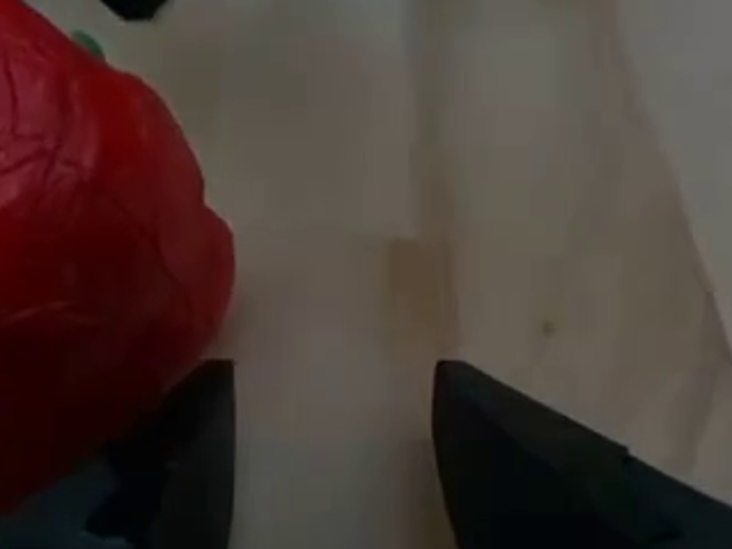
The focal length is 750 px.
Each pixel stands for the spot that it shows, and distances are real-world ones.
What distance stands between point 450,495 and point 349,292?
46mm

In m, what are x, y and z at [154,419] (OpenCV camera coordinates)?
(-0.024, 0.016, 0.082)

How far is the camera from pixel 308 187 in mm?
147

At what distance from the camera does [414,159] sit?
0.15m

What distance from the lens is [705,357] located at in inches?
5.41

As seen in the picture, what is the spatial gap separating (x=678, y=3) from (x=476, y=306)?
106 millimetres

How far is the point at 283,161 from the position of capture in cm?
15.0

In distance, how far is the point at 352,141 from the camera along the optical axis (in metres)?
0.15

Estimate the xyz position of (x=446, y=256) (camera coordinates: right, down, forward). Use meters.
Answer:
(0.015, -0.003, 0.142)

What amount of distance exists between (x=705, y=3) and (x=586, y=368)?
111 mm

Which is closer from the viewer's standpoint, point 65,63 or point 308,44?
point 65,63

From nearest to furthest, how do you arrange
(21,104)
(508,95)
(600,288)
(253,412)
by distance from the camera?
(21,104) < (253,412) < (600,288) < (508,95)

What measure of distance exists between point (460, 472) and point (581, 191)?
7.8cm

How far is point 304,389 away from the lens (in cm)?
12.4

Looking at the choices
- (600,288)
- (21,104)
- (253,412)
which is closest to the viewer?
(21,104)

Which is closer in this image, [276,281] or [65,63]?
[65,63]

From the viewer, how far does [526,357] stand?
0.13 metres

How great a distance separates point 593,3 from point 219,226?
12.3 centimetres

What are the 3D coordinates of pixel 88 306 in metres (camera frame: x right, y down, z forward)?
(-0.031, 0.004, 0.081)

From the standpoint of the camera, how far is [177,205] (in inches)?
3.68

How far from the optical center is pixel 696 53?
7.12 inches

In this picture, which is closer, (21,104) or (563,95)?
(21,104)

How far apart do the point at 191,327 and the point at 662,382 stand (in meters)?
0.08
